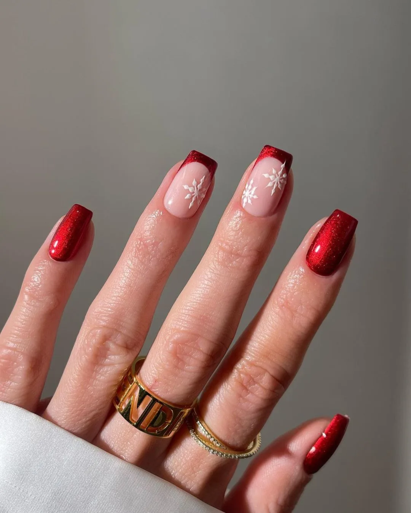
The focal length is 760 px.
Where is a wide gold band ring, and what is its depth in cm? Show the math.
Pixel: (147, 406)
Edges: (121, 382), (176, 430)
Apparent size = √((176 - 121)² + (430 - 382)²) = 73 px
Physical size ≈ 1.8 cm
Distance = focal length · physical size / apparent size = 760 · 1.8 / 73 = 18.7 cm
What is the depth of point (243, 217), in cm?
18.7
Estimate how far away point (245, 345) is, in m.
0.198
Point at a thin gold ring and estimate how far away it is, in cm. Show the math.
Pixel: (215, 442)
Edges: (186, 423), (252, 455)
Apparent size = √((252 - 186)² + (455 - 423)²) = 73 px
Physical size ≈ 2.0 cm
Distance = focal length · physical size / apparent size = 760 · 2.0 / 73 = 20.8 cm
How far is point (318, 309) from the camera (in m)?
0.189
